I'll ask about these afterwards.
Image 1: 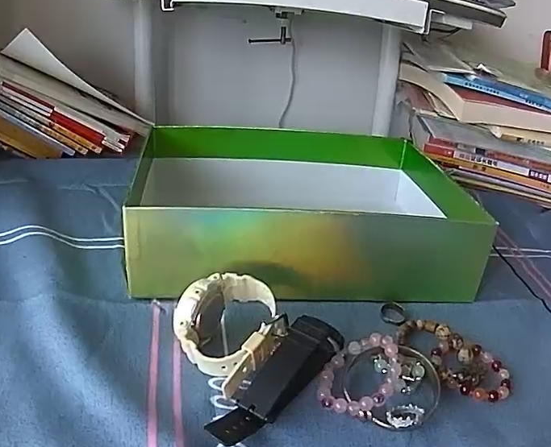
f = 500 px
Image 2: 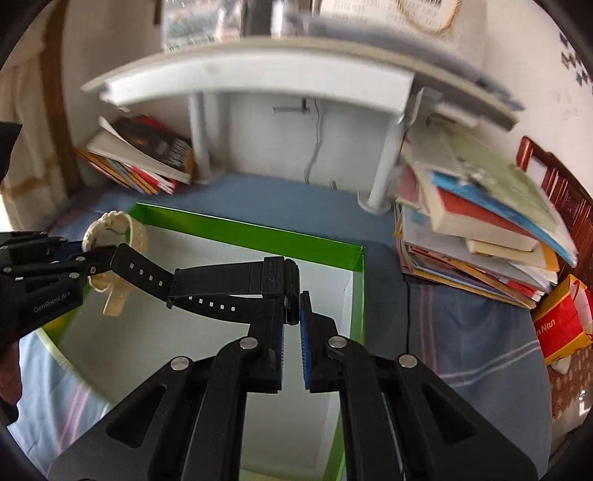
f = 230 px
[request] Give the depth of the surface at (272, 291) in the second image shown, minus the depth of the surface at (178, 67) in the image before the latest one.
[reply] -615mm
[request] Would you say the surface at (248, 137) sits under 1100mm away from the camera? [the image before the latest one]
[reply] Yes
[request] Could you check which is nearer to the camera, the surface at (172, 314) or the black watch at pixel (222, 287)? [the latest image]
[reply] The black watch at pixel (222, 287)
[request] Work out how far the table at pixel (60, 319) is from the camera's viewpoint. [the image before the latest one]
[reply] 308mm
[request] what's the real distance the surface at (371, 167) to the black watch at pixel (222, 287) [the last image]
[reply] 389mm
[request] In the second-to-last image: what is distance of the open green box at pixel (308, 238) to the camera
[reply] 340mm
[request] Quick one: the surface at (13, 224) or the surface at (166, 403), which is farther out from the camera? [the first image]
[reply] The surface at (13, 224)
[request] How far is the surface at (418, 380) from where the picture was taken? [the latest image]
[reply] 52mm
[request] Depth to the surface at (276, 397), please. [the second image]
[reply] 165mm
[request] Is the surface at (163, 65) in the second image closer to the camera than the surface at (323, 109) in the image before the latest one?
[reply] Yes
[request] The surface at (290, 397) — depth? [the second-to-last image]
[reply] 267mm
